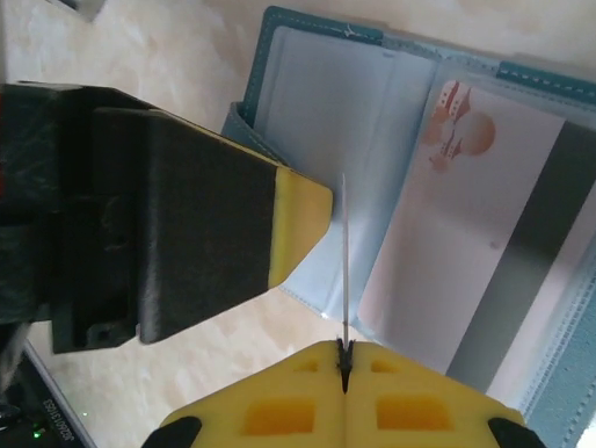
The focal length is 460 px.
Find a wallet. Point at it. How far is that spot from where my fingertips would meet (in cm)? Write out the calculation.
Where the fingertips would meet: pixel (347, 367), depth ≈ 9.3 cm
Wallet: pixel (525, 201), depth ≈ 13.3 cm
Forward = object depth − fingertip depth = 13.3 − 9.3 = 4.0 cm
Right of the fingertips ≈ 5.2 cm
Down from the fingertips ≈ -3.4 cm
Straight-line distance = √(forward² + right² + down²) = √(4.0² + 5.2² + (-3.4)²) = 7.4 cm
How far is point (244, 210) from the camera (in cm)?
12.2
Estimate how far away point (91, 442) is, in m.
0.320
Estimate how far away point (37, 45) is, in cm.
33.2
